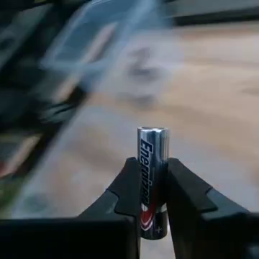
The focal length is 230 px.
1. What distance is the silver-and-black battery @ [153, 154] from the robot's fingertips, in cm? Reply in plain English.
Something like 1.5 cm.
